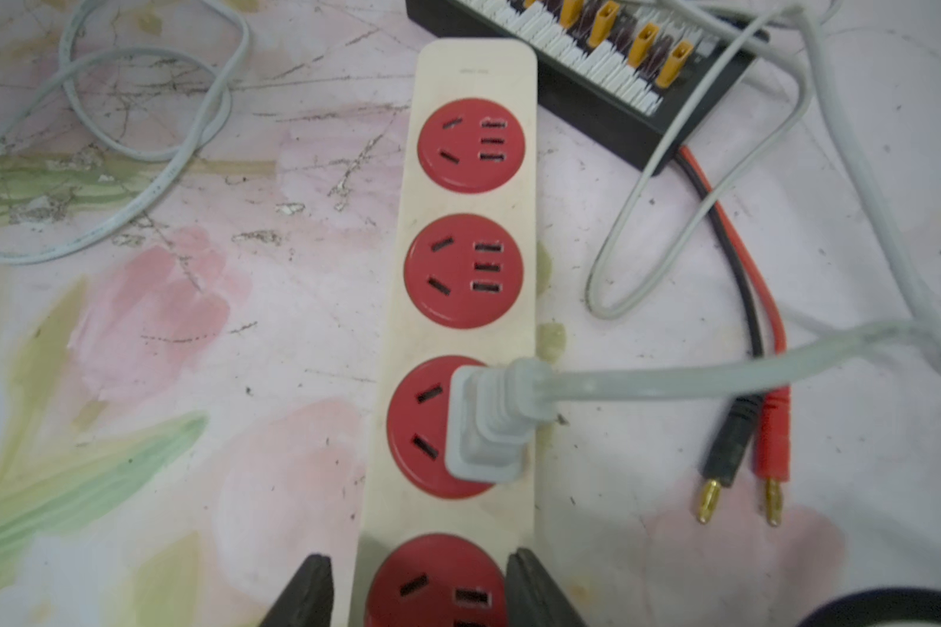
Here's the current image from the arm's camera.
> Treating the picture as a map oriented with north at the top, which is further south: the cream power strip at (466, 202) or the white plug at (485, 428)?
the white plug
> Assuming they are the same real size, which would fill more of this camera's frame, the white plug at (485, 428) or the cream power strip at (466, 202)?
the white plug
